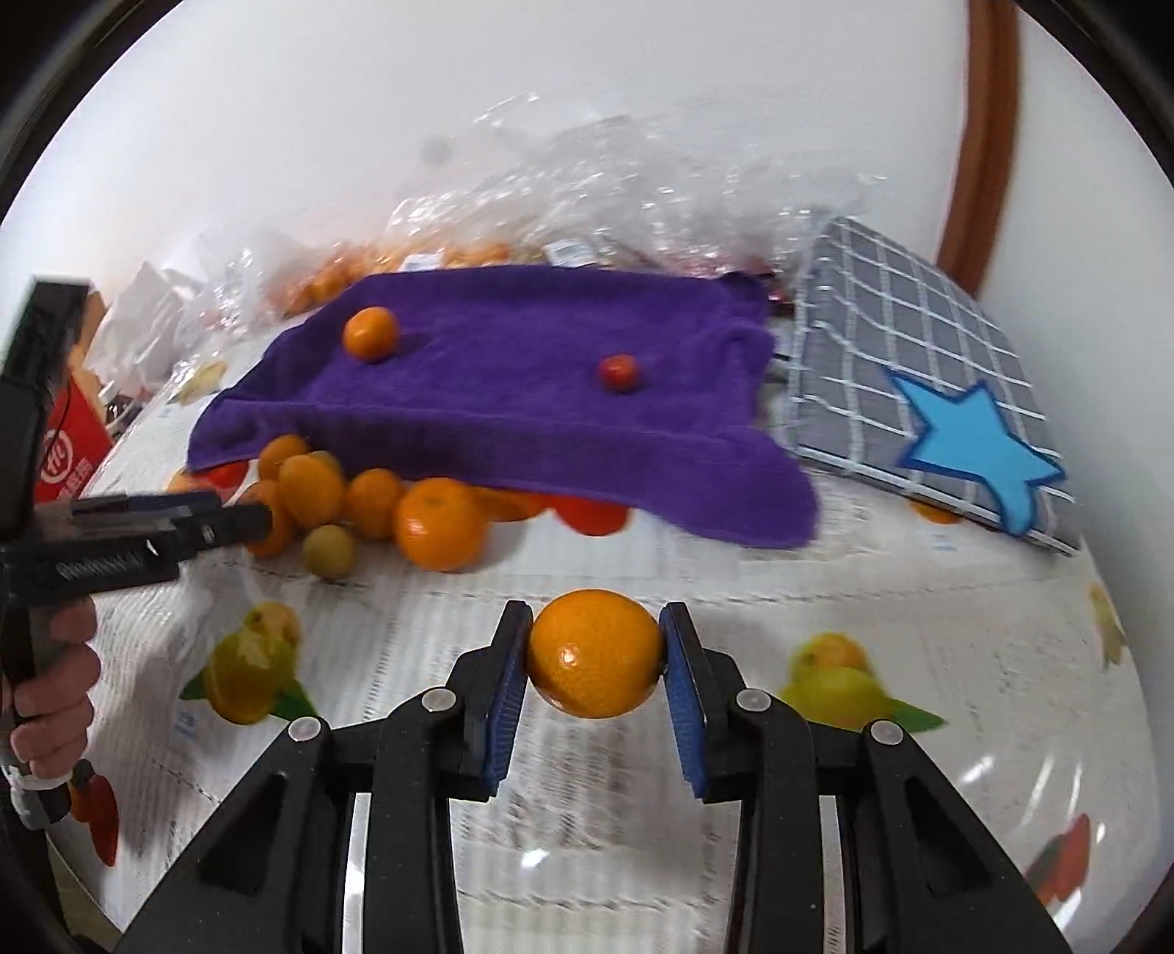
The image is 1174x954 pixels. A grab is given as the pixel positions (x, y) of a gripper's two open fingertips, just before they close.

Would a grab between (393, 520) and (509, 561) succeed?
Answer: No

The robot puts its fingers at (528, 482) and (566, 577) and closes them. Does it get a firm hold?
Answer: No

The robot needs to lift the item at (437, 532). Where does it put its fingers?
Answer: [[383, 565], [509, 514]]

